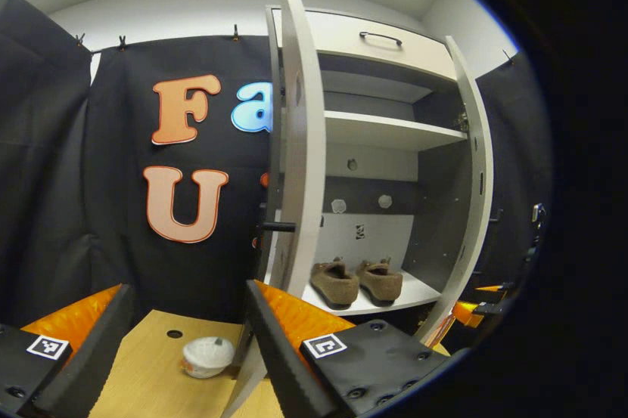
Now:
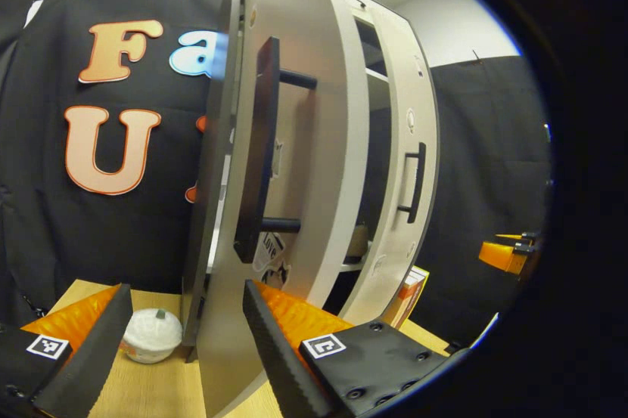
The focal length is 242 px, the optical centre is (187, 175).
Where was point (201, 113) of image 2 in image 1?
[264, 169]
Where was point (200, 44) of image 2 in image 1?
[257, 98]
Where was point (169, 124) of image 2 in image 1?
[236, 182]
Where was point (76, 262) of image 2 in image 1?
[156, 297]
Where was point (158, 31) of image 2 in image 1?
[216, 87]
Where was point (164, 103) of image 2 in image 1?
[231, 162]
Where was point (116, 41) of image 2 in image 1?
[180, 101]
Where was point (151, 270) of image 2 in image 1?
[222, 305]
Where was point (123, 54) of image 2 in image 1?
[188, 114]
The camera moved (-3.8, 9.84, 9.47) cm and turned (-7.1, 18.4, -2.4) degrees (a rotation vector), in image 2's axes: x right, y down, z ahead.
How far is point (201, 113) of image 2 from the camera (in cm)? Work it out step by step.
Match in image 1: (264, 169)
Lens distortion: too large to triangulate
Depth by eye ≈ 75.2 cm
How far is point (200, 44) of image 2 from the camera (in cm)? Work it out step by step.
Match in image 1: (257, 98)
Lens distortion: too large to triangulate
Depth by eye ≈ 72.1 cm
